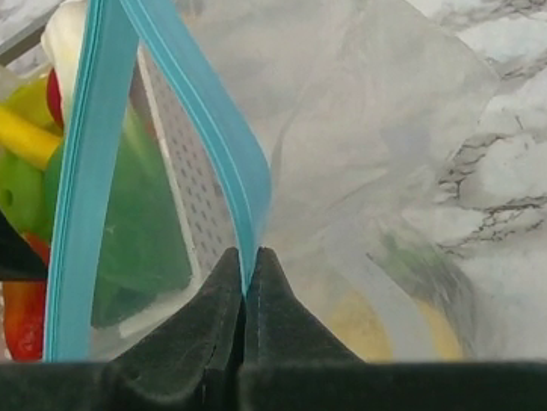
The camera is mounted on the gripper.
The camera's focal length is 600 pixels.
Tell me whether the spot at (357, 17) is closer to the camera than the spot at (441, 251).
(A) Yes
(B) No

(B) No

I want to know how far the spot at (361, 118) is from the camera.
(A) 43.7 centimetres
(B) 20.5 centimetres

(A) 43.7 centimetres

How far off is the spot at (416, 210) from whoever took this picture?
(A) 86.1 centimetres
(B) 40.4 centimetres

(B) 40.4 centimetres

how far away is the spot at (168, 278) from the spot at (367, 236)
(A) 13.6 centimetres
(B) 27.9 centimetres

(A) 13.6 centimetres

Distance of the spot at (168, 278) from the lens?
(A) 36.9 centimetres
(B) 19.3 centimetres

(A) 36.9 centimetres

